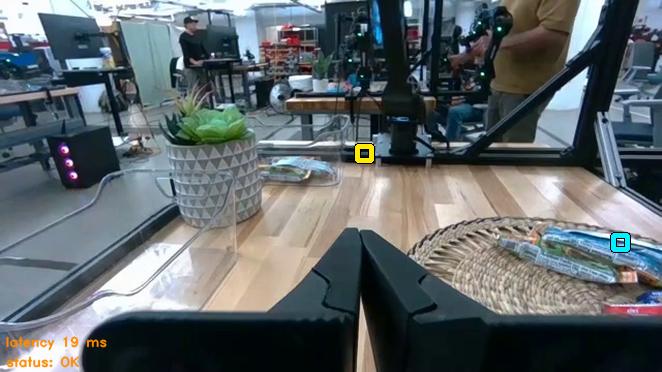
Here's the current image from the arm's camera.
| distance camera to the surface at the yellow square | 0.78m |
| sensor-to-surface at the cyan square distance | 0.37m |
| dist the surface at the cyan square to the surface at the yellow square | 0.50m |
